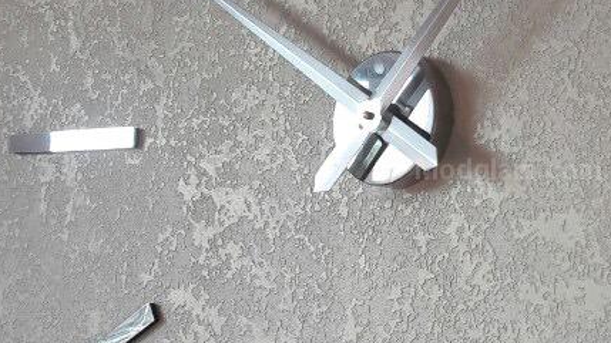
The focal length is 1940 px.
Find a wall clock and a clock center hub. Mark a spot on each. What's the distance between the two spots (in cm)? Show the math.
Wall clock: at (410, 86), depth ≈ 143.9 cm
Clock center hub: at (408, 106), depth ≈ 144.0 cm
Difference across the image ≈ 1.5 cm
Depth difference = 144.0 − 143.9 = 0.1 cm
Straight-line distance = √(difference across the image² + depth difference²) = √(1.5² + 0.1²) = 1.5 cm
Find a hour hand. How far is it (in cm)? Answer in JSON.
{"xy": [333, 86], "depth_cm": 143.1}
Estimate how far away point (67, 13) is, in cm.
169.0
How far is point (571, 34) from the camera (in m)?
1.390
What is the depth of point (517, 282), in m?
1.391
